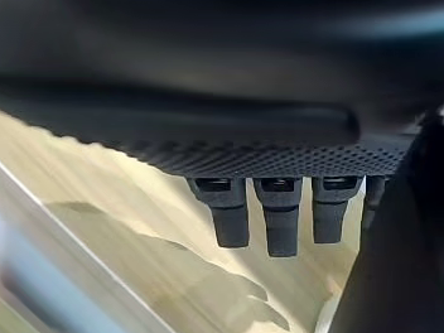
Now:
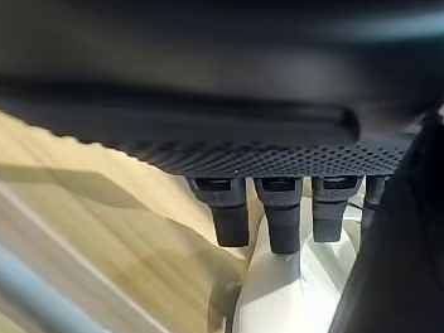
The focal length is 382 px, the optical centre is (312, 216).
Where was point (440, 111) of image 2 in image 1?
on the gripper
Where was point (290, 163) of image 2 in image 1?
on the gripper
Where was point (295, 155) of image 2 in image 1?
on the gripper
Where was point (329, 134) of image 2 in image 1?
on the gripper
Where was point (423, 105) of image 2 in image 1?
on the gripper
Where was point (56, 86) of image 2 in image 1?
on the gripper
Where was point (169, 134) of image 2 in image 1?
on the gripper
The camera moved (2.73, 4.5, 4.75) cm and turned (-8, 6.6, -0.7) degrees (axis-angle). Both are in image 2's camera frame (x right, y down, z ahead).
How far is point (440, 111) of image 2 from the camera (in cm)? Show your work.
Match in image 1: it moves with the camera, so can't triangulate
Depth by eye ≈ 5.8 cm
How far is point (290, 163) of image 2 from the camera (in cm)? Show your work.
Match in image 1: it moves with the camera, so can't triangulate
Depth by eye ≈ 8.5 cm
